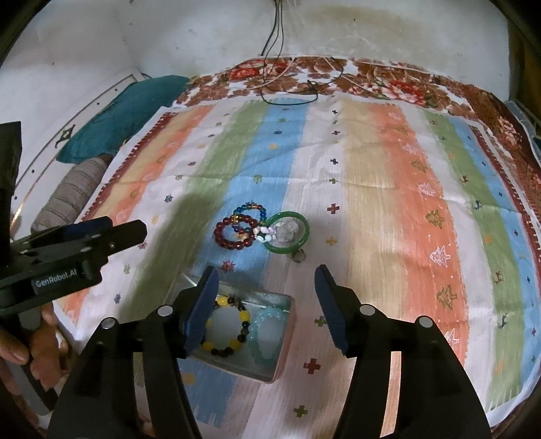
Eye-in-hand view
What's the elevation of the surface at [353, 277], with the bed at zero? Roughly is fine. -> Roughly 0 cm
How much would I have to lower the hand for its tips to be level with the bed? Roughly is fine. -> Roughly 14 cm
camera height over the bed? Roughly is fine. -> Roughly 27 cm
